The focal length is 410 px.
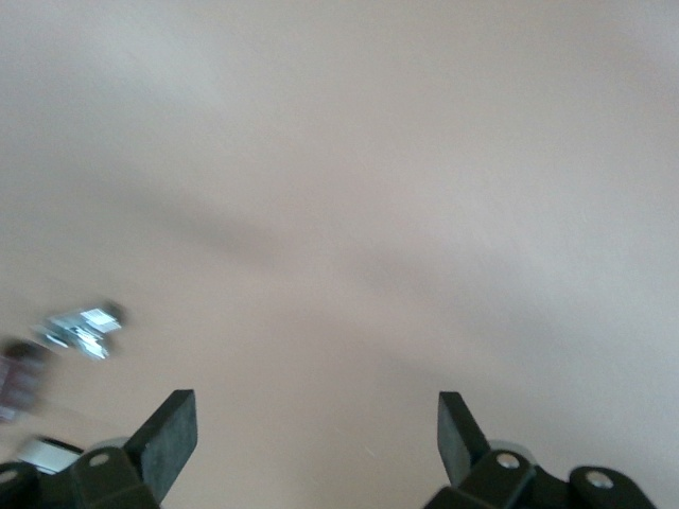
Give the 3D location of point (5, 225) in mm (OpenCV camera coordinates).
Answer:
(-269, -27, 325)

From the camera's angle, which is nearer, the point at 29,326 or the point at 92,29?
the point at 92,29

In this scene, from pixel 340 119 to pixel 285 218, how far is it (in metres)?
0.088

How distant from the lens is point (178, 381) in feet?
1.169

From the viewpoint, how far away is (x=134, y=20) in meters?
0.298

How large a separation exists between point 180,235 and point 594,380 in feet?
1.255

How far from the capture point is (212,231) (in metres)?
0.331

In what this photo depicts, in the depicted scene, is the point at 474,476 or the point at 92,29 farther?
the point at 92,29

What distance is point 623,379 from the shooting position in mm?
369

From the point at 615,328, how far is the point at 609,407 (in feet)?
0.256

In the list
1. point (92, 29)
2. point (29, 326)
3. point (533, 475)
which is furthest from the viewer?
point (29, 326)

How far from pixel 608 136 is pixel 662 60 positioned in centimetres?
6.5

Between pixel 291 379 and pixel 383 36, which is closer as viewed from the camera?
pixel 383 36

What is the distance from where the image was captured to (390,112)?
0.317 meters

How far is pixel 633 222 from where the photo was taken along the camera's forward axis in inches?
13.35

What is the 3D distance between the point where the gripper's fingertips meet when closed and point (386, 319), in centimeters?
19.3

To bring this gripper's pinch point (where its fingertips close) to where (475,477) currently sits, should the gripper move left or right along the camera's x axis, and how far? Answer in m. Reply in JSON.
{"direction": "right", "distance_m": 0.043}

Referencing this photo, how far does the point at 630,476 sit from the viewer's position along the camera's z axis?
39.1 cm

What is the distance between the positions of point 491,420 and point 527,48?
1.033 feet

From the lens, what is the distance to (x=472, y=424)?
0.123 m

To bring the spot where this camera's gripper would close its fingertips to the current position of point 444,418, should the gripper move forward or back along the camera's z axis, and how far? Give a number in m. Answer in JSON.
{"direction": "back", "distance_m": 0.024}

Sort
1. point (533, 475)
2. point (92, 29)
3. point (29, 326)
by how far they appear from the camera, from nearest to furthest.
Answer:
point (533, 475), point (92, 29), point (29, 326)

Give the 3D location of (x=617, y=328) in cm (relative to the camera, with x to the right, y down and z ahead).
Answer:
(24.2, 6.1, 35.9)

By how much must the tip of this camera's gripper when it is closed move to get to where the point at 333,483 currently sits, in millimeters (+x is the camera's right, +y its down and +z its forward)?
(2, 147, 218)

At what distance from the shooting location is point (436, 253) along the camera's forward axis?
34.0cm

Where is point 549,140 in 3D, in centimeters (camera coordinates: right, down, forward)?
(16.4, -9.4, 32.5)

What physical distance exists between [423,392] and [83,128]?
0.353 meters
